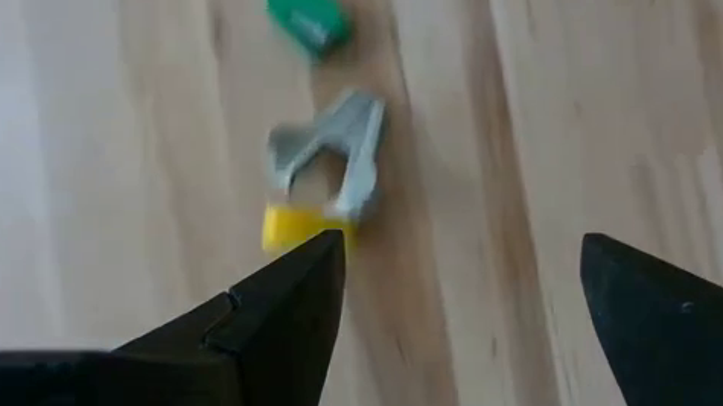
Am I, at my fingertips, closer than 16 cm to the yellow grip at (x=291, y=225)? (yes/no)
Yes.

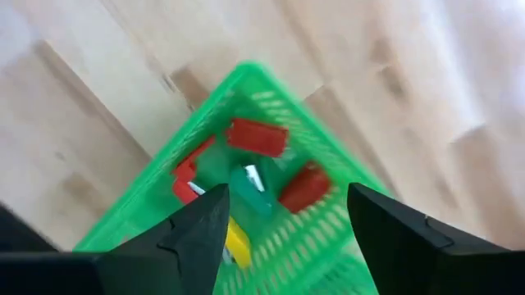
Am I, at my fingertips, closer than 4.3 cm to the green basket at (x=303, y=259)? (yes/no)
No.

